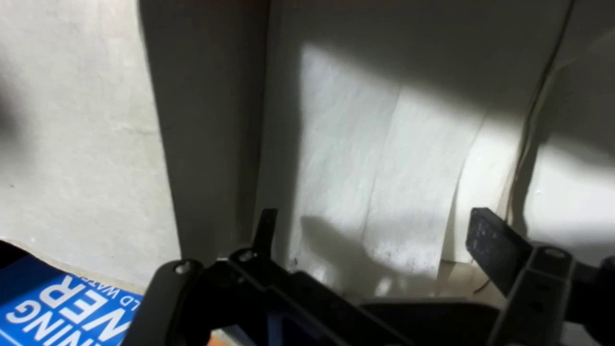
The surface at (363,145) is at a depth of 0.17 meters.
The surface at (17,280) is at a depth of 0.24 meters.
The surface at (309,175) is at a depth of 0.17 meters.
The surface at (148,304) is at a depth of 0.09 meters.
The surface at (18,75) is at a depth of 0.12 meters.
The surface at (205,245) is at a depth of 0.15 meters.
